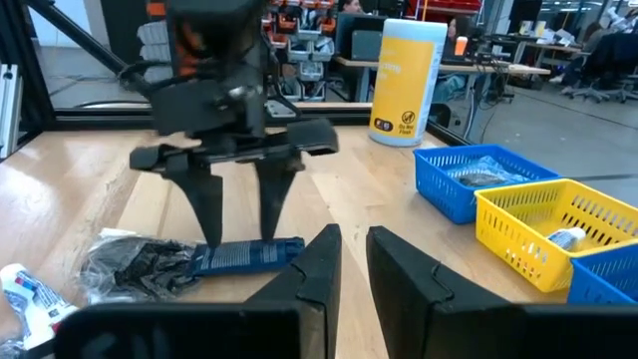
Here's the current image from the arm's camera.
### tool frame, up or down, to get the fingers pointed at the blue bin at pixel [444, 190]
The gripper should go down.

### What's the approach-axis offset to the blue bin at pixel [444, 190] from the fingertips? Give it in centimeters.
Looks like 27.3 centimeters.

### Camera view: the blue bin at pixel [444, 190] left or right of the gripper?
The blue bin at pixel [444, 190]? right.

